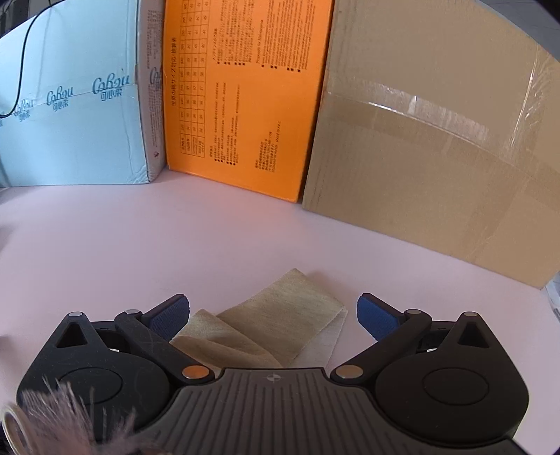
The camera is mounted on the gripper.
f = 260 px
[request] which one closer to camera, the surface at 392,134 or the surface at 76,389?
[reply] For the surface at 392,134 versus the surface at 76,389, closer to the camera is the surface at 76,389.
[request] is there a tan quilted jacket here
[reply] nope
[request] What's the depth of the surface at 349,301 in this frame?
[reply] Measured from the camera, the surface at 349,301 is 217 millimetres away.
